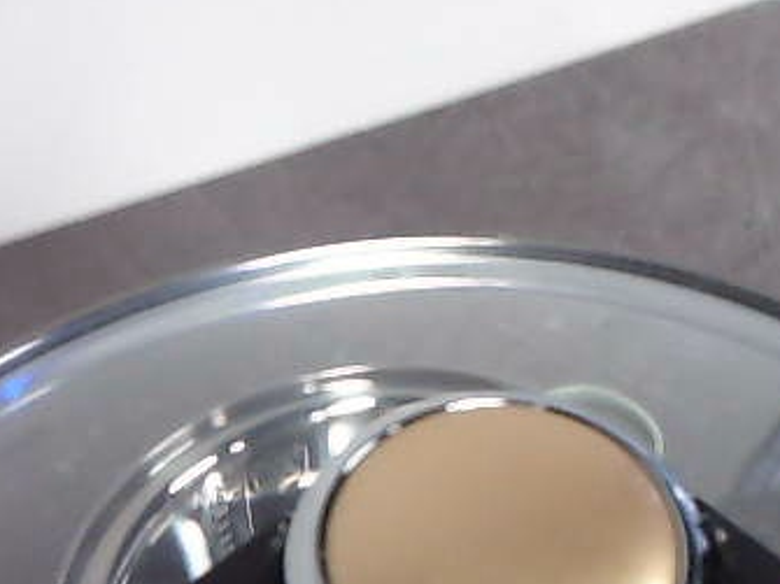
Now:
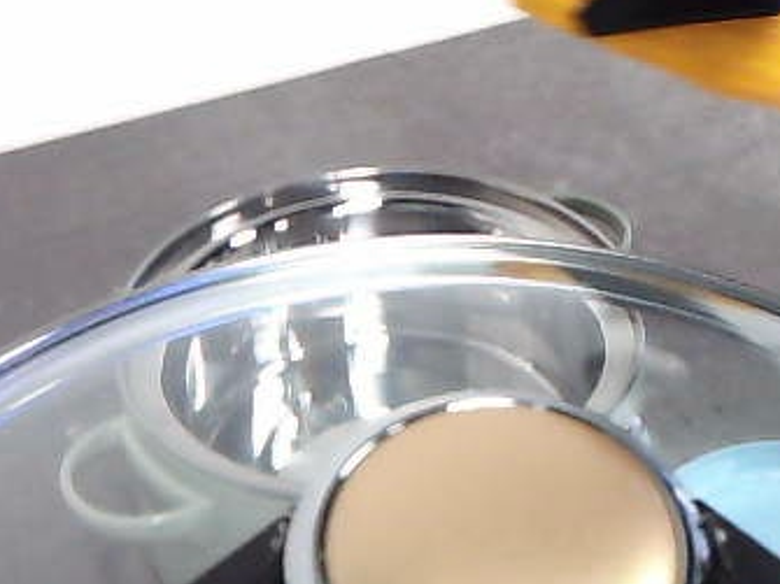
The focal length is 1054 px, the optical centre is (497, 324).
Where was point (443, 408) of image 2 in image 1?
moved
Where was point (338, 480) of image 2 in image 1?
moved
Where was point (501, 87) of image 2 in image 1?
[483, 174]
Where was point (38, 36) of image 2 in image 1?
out of view
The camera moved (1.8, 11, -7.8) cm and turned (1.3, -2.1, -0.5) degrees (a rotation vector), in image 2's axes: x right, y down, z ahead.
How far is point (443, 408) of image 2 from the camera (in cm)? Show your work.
Match in image 1: it moved, so can't triangulate
Depth by eye ≈ 11.3 cm
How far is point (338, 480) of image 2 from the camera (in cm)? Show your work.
Match in image 1: it moved, so can't triangulate
Depth by eye ≈ 10.5 cm
